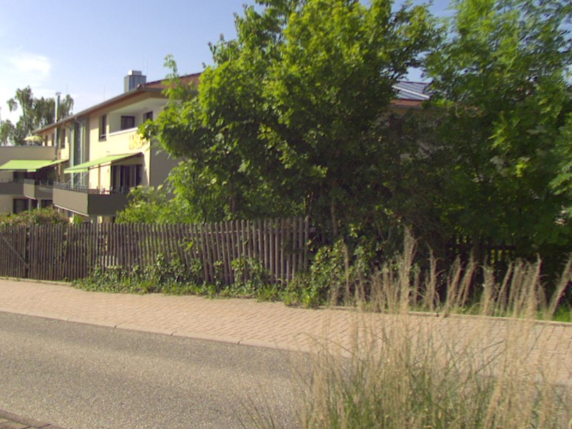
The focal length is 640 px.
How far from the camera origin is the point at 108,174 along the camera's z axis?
1479 inches

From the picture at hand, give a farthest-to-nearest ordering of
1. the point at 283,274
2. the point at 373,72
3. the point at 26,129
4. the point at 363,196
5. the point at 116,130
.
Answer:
the point at 26,129 > the point at 116,130 > the point at 283,274 > the point at 363,196 > the point at 373,72

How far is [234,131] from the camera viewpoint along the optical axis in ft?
32.0

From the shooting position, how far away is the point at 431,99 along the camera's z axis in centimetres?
1136

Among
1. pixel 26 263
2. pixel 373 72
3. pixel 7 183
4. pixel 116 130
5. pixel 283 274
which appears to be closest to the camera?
pixel 373 72

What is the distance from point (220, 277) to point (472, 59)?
4939mm

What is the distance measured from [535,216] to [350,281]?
2.52 metres

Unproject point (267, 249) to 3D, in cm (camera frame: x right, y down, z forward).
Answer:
(-33, 54, 1039)

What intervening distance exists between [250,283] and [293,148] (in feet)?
7.45

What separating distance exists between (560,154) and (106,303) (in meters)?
6.77

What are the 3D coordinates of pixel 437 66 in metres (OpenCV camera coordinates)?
(1.99, -1.94, 9.16)

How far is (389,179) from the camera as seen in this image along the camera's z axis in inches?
369

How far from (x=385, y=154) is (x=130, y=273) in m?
5.35

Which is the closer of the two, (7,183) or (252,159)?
(252,159)

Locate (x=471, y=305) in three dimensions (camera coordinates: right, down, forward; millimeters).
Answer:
(2309, 1129, 8846)

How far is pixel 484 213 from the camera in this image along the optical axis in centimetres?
917

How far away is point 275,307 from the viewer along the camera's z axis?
9483 mm

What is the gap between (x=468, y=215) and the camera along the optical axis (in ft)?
29.9

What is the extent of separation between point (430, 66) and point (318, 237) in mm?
3148

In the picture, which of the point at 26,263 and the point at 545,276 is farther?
the point at 26,263

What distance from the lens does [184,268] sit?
1109 cm

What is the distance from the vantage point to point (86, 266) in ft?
40.7

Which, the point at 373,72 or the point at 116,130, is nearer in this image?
the point at 373,72
